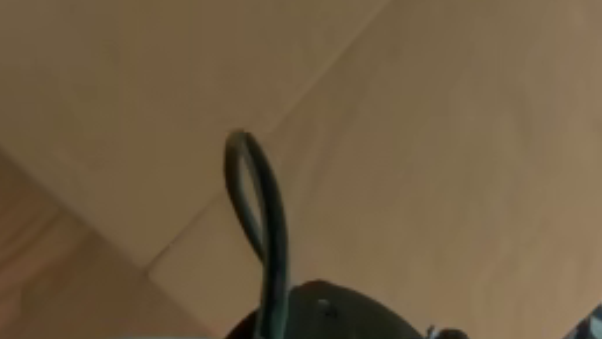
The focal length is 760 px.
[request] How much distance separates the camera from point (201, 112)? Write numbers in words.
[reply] eighty-five centimetres
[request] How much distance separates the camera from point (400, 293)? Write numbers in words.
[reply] eighty-seven centimetres
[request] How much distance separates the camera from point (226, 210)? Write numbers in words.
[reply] eighty-eight centimetres
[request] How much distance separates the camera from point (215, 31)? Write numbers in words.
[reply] eighty-one centimetres
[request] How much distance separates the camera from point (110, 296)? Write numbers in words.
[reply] eighty-seven centimetres
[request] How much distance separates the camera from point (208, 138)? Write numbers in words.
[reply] eighty-six centimetres
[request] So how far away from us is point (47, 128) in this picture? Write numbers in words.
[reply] ninety centimetres
